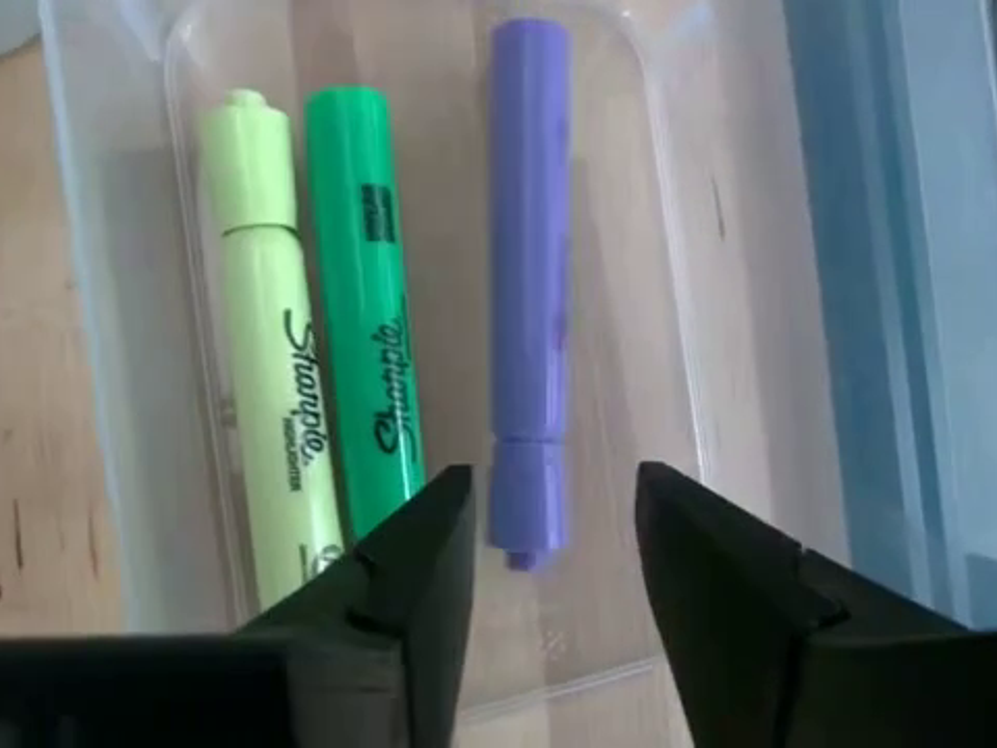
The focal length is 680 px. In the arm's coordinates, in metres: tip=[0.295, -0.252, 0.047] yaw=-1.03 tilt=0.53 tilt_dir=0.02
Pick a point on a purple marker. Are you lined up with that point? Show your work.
Purple marker: pixel (528, 291)
Spot straight below the gripper: (481, 474)
Offset right in the image ~ -0.005 m, ignoring height (the point only appears right of the landing spot because of the viewpoint)
Offset up in the image ~ 0.032 m
Image right, in the arm's axes = (cos(yaw), sin(yaw)) = (cos(-1.03), sin(-1.03)) = (0.515, -0.857)
Image up, in the arm's axes = (-sin(yaw), cos(yaw)) = (0.857, 0.515)
Move = offset right * image right + offset up * image up = -0.005 * (0.515, -0.857) + 0.032 * (0.857, 0.515) = (0.025, 0.021) m
Target = tip + move = (0.295, -0.252) + (0.025, 0.021) = (0.320, -0.231) m
Distance to move = sqrt(0.025**2 + 0.021**2) = 0.033 m
Lined up (within 0.02 m)? 0.033 >= 0.02, so no
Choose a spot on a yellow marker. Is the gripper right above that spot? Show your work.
Yellow marker: pixel (266, 356)
Spot straight below the gripper: (481, 474)
Offset right in the image ~ -0.048 m
Offset up in the image ~ 0.024 m
Image right, in the arm's axes = (cos(yaw), sin(yaw)) = (cos(-1.03), sin(-1.03)) = (0.515, -0.857)
Image up, in the arm's axes = (-sin(yaw), cos(yaw)) = (0.857, 0.515)
Move = offset right * image right + offset up * image up = -0.048 * (0.515, -0.857) + 0.024 * (0.857, 0.515) = (-0.004, 0.053) m
Target = tip + move = (0.295, -0.252) + (-0.004, 0.053) = (0.291, -0.199) m
Distance to move = sqrt((-0.004)**2 + 0.053**2) = 0.053 m
Lined up (within 0.02 m)? 0.053 >= 0.02, so no
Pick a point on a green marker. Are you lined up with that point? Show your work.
Green marker: pixel (370, 331)
Spot straight below the gripper: (481, 474)
Offset right in the image ~ -0.029 m
Offset up in the image ~ 0.029 m
Image right, in the arm's axes = (cos(yaw), sin(yaw)) = (cos(-1.03), sin(-1.03)) = (0.515, -0.857)
Image up, in the arm's axes = (-sin(yaw), cos(yaw)) = (0.857, 0.515)
Move = offset right * image right + offset up * image up = -0.029 * (0.515, -0.857) + 0.029 * (0.857, 0.515) = (0.010, 0.040) m
Target = tip + move = (0.295, -0.252) + (0.010, 0.040) = (0.305, -0.212) m
Distance to move = sqrt(0.010**2 + 0.040**2) = 0.041 m
Lined up (within 0.02 m)? 0.041 >= 0.02, so no
